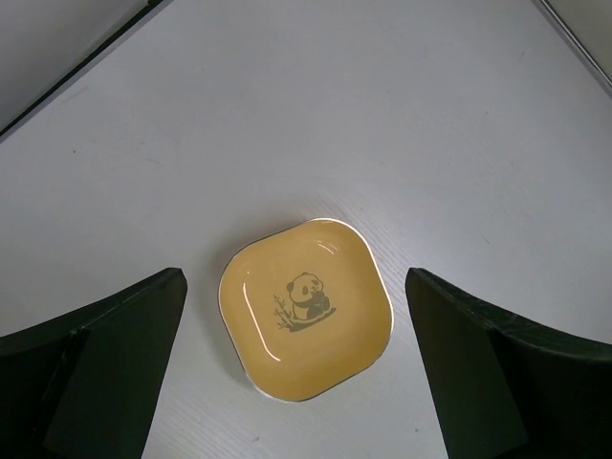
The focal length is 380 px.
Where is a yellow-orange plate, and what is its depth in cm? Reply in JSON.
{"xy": [304, 303], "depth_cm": 34.5}
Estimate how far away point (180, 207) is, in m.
0.33
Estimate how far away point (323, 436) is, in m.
0.35
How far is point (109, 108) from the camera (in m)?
0.32
